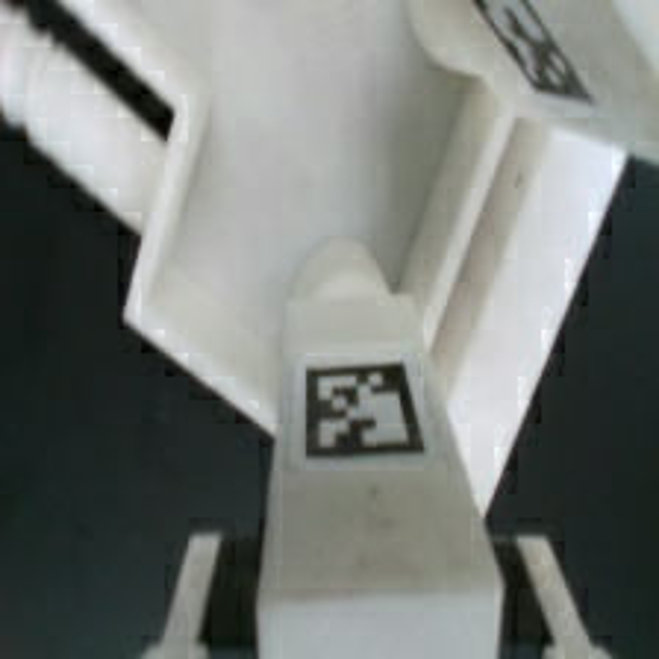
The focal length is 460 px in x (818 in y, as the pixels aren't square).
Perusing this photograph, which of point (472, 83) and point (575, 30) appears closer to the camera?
point (575, 30)

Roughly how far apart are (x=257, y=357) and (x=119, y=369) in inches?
1.77

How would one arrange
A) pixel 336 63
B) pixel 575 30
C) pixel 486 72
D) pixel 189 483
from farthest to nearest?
pixel 189 483 → pixel 336 63 → pixel 486 72 → pixel 575 30

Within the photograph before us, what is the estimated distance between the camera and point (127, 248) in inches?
5.35

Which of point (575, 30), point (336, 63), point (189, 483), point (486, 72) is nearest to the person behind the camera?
point (575, 30)

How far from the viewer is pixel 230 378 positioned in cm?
11.6

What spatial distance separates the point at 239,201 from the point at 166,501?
61 mm

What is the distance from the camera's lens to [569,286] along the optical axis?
4.67 inches

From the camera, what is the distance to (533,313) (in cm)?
11.9

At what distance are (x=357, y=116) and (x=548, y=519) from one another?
105 mm

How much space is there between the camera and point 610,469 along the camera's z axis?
0.16m

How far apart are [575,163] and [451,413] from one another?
0.05 metres

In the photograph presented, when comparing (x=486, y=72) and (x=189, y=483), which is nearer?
(x=486, y=72)

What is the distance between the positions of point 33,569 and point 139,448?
43 millimetres

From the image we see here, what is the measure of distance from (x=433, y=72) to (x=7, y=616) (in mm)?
168

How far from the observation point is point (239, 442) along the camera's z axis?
0.15 meters

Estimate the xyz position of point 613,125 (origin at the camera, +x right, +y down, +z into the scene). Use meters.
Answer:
(0.041, -0.017, 0.069)

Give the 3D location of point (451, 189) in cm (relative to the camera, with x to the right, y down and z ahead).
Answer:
(3.1, -2.0, 12.5)

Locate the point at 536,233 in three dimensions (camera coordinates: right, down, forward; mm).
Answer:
(50, -13, 115)

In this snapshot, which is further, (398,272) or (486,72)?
(398,272)

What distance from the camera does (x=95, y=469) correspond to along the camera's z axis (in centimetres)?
14.7

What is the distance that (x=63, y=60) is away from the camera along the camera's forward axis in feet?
0.37

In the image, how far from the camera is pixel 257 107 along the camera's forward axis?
0.13m
